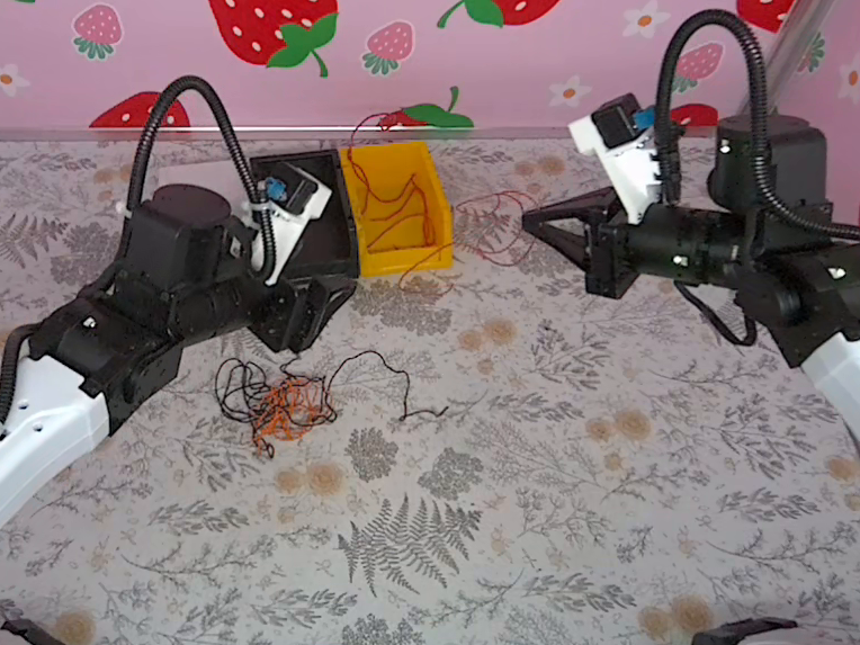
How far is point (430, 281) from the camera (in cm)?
107.1
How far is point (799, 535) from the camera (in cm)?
86.8
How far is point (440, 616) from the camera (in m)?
0.816
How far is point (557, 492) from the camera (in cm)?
89.3
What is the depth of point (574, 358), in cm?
99.7
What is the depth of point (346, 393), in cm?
96.7
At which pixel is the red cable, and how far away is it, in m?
(385, 200), 1.144 m
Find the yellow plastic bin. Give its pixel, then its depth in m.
(402, 216), 1.102 m
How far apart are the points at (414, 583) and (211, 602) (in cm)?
20.7
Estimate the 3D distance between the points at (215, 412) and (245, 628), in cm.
23.2
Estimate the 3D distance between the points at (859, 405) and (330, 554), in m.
0.537
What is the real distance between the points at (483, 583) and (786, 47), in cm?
82.7
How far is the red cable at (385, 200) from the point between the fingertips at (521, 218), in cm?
43.8
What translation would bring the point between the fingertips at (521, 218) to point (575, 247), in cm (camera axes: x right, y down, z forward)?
3.8, 2.3, -2.8
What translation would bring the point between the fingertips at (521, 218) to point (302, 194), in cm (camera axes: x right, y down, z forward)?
-19.0, -2.0, -7.6
